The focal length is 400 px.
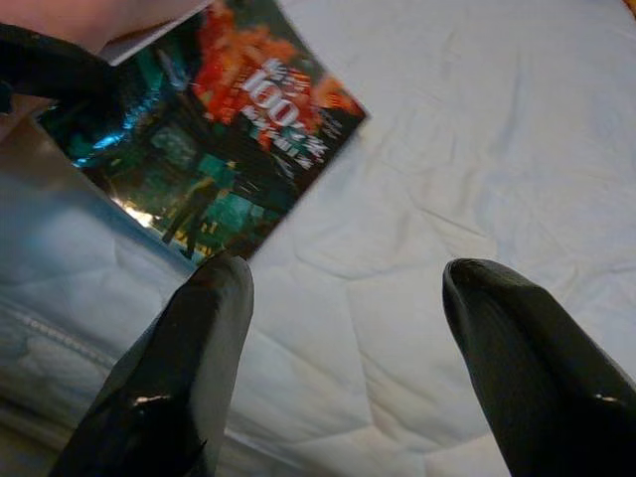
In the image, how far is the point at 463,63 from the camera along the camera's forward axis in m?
0.525

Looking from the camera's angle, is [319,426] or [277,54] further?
[277,54]

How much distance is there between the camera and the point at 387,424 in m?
0.246

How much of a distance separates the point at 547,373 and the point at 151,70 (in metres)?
0.275

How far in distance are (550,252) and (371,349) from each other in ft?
0.615

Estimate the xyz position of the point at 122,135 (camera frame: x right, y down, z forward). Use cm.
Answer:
(-11.9, -6.4, 24.8)

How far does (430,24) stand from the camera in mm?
579

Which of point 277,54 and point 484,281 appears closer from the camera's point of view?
point 484,281

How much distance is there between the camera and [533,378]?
0.065 m

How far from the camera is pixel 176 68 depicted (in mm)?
268

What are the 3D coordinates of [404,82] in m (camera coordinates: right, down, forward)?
(0.101, -0.175, 0.449)

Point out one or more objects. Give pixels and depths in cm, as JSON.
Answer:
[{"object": "book", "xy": [214, 128], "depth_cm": 27.6}]

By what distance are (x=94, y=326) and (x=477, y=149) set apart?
1.206 feet

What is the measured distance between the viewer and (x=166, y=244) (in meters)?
0.250

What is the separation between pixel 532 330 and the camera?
6.6cm

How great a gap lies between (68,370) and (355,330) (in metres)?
0.226

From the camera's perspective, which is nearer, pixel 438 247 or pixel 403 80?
pixel 438 247

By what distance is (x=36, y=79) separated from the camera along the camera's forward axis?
0.599 feet
